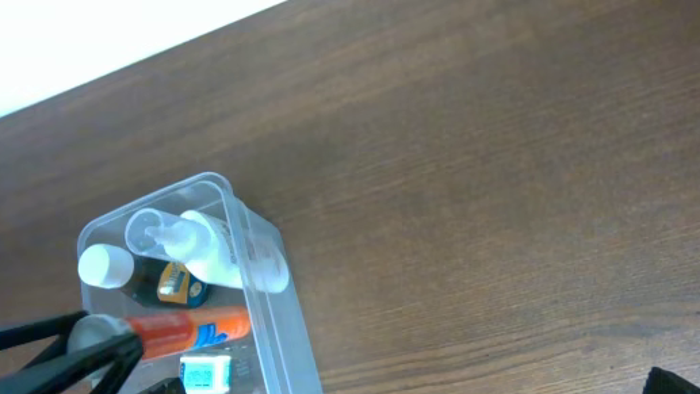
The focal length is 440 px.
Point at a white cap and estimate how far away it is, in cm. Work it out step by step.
Pixel: (106, 266)
Endpoints: (106, 244), (106, 287)
Apparent size = 287 - 244 = 43 px
True size ≈ 3.1 cm
Distance = focal length × true size / apparent size = 440 × 3.1 / 43 = 31.7 cm
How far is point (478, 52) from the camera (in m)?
0.409
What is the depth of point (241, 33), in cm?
47.6
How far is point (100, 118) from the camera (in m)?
0.494
